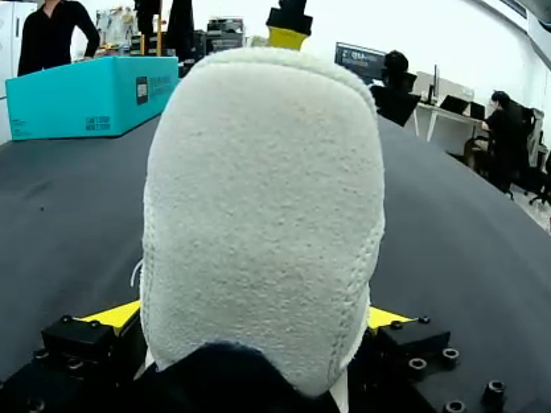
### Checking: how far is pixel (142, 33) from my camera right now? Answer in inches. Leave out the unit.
77.0

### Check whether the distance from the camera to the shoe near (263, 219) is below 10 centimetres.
yep

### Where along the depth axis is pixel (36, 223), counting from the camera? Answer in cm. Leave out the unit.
17.5

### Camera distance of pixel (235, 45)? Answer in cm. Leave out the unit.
235.9

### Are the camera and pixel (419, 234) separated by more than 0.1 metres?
yep

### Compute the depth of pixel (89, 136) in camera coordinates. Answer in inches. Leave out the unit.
15.8

